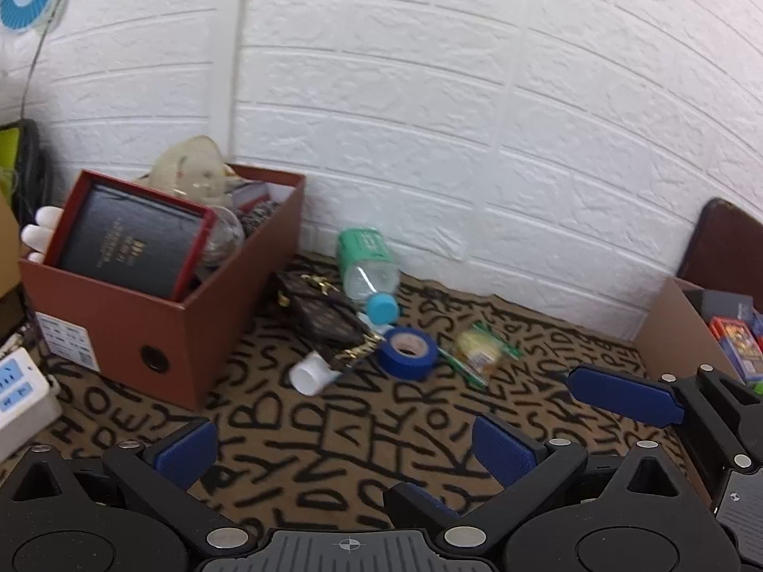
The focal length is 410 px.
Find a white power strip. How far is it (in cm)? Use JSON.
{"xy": [10, 401], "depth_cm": 23.0}
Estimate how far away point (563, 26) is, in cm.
31.3
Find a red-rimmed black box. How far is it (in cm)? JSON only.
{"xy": [120, 233], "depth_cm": 28.4}
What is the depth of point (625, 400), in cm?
13.5
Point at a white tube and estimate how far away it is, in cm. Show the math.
Pixel: (310, 375)
Edge pixels: (295, 388), (327, 363)
Size in the image = √((327 - 295)² + (388 - 363)²) = 41 px
Actual size ≈ 3.4 cm
Depth = focal length × actual size / size in the image = 410 × 3.4 / 41 = 34.0 cm
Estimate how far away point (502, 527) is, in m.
0.062
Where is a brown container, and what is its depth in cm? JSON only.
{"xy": [169, 350], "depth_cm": 27.0}
